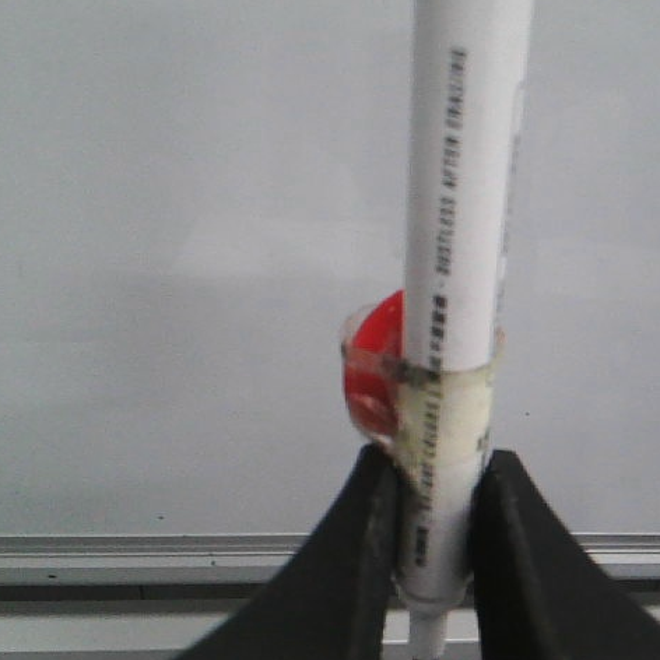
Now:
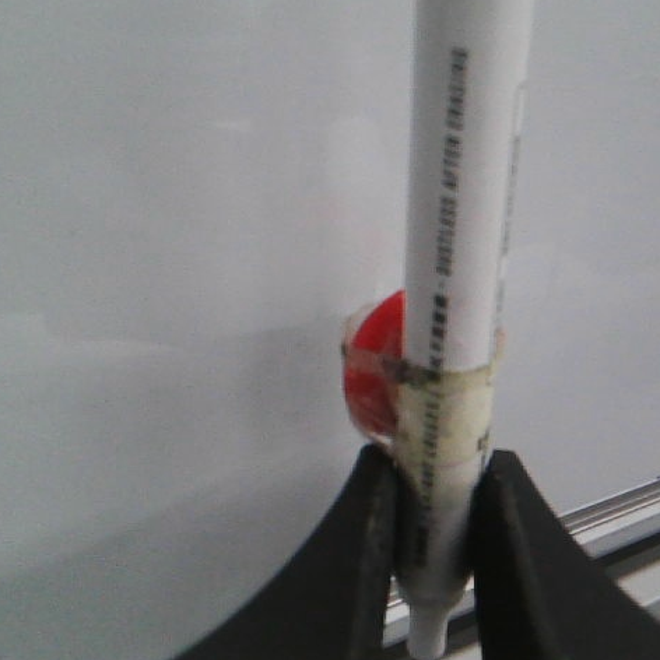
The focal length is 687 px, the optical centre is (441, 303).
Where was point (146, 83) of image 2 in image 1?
[323, 170]
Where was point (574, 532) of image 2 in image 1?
[620, 550]
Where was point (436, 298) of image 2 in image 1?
moved
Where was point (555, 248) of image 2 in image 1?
[631, 321]
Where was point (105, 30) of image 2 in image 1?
[303, 137]
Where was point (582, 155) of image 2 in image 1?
out of view
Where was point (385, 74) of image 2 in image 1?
hidden
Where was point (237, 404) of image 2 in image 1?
hidden
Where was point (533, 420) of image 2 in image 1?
[593, 450]
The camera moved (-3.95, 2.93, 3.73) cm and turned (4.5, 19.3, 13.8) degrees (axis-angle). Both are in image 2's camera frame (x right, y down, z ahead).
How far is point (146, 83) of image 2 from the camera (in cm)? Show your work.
In image 1: (323, 170)
Lens distortion: small
Without the rotation = (323, 170) rotated by (-4.5, -19.3, -13.8) degrees = (38, 277)
Shift in y = 277 - 83 = 194 px
Pixels from centre = 277 - 303 = -26 px
Depth = (focal length × move down - pixels from centre × move ahead) / shift = (687 × 2.93 - (-26) × 3.73) / 194 = (2012.91 - (-96.98)) / 194 = 2109.89 / 194 = 10.9 cm
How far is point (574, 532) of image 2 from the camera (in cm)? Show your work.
In image 1: (620, 550)
Lens distortion: small
Without the rotation = (620, 550) rotated by (-4.5, -19.3, -13.8) degrees = (448, 578)
Shift in x = 448 - 574 = -126 px
Pixels from centre = 448 - 441 = 7 px
Depth = (focal length × move right - pixels from centre × move ahead) / shift = (687 × (-3.95) - 7 × 3.73) / (-126) = (-2713.65 - 26.11) / (-126) = -2739.76 / (-126) = 21.7 cm
